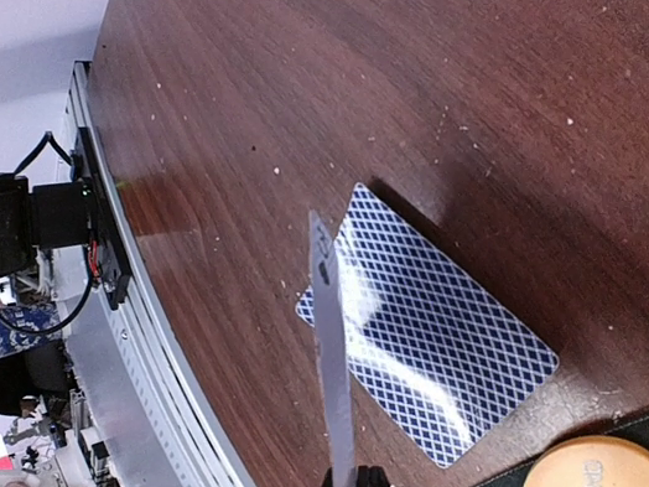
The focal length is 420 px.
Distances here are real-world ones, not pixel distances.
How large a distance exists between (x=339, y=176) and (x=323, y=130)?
0.063 feet

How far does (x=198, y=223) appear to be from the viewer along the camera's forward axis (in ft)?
0.755

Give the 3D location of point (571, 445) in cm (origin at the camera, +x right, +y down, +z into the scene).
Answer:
(6.8, 5.6, 9.3)

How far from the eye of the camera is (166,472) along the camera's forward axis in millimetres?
360

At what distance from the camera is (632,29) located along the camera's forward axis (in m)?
0.075

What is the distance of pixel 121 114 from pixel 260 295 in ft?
0.743

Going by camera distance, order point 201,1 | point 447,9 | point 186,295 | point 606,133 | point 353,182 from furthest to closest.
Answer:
1. point 186,295
2. point 201,1
3. point 353,182
4. point 447,9
5. point 606,133

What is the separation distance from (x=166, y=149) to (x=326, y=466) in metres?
0.207

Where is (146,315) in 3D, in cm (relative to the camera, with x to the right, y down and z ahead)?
(-14.4, 5.7, 31.6)

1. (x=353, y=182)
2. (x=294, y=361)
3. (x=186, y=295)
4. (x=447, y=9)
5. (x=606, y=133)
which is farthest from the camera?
(x=186, y=295)

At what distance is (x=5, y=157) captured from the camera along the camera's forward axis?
0.491m

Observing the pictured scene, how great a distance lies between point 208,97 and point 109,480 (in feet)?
3.017

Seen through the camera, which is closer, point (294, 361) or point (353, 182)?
point (353, 182)

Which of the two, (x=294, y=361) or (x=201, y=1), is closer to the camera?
(x=294, y=361)

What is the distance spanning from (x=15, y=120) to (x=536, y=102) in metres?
0.610

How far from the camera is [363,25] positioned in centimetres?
13.4

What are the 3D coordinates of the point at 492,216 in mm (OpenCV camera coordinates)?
(47, -8, 111)

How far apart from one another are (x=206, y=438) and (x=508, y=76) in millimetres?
287

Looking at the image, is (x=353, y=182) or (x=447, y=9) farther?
(x=353, y=182)

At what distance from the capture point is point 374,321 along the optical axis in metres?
0.143

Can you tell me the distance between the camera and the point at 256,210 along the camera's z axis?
18.9 cm

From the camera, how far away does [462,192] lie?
117mm

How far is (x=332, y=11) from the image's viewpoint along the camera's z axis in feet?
0.468
